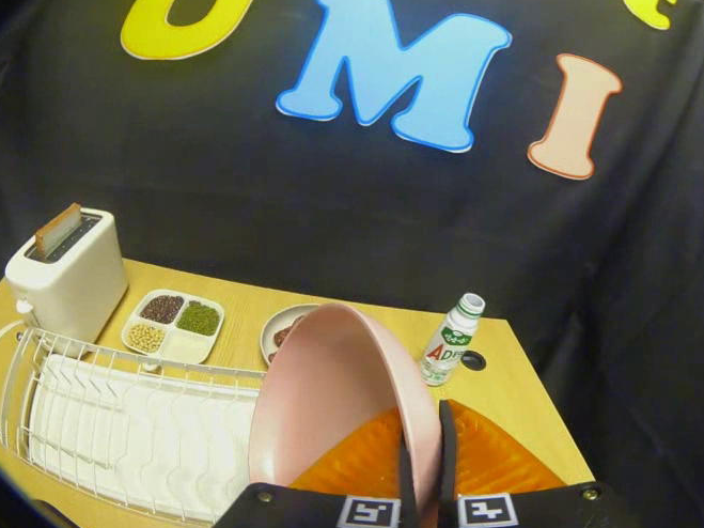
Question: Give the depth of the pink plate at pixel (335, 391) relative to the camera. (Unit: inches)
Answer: 8.7 in.

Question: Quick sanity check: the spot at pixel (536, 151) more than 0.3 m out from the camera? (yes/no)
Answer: Yes.

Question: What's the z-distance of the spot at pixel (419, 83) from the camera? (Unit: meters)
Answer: 0.518 m.

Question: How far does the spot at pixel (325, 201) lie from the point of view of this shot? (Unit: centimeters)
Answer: 64.1 cm.

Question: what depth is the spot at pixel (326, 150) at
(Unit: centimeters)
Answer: 59.0 cm.

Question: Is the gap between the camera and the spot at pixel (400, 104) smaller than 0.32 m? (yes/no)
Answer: No.

